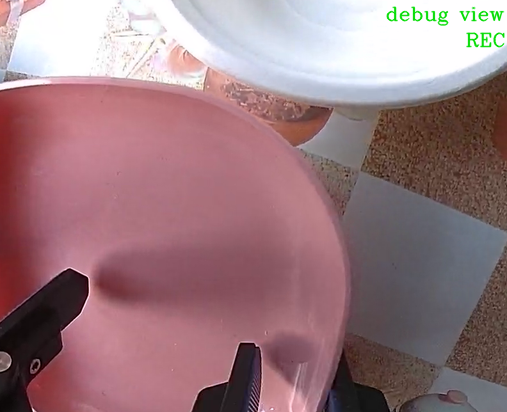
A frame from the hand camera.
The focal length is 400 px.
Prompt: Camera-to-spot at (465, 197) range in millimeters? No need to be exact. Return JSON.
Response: {"value_mm": 140}

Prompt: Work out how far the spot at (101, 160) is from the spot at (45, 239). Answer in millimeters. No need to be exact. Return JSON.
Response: {"value_mm": 45}

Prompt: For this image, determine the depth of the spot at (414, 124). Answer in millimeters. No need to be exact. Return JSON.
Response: {"value_mm": 142}

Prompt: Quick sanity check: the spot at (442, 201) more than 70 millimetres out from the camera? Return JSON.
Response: {"value": true}

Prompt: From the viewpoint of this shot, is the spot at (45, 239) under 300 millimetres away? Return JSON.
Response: {"value": true}

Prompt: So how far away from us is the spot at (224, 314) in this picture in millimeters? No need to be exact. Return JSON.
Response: {"value_mm": 125}

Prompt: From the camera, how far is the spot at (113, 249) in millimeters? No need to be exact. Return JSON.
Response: {"value_mm": 131}

